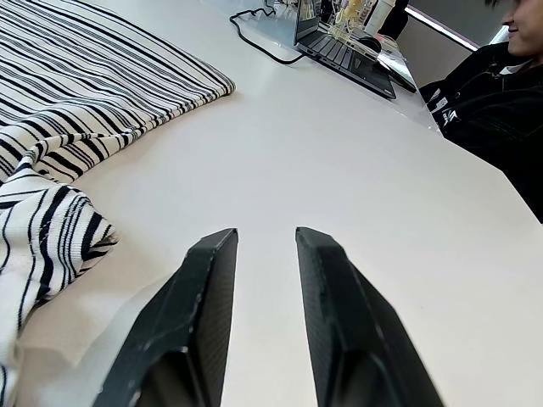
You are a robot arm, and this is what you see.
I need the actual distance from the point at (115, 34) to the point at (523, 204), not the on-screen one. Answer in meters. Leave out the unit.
0.681

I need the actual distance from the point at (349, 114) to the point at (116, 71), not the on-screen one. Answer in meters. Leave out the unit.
0.313

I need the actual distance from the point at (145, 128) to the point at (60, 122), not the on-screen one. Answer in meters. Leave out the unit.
0.056

